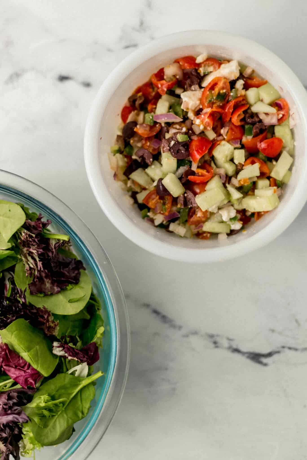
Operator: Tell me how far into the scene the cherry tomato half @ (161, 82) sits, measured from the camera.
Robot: 56.7 centimeters
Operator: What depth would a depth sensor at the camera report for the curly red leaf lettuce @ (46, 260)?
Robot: 53.8 centimeters
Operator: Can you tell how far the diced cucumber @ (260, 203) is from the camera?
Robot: 55.7 centimeters
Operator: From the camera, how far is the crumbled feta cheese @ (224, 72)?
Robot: 55.3 centimeters
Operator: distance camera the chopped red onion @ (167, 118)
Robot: 56.1 centimeters
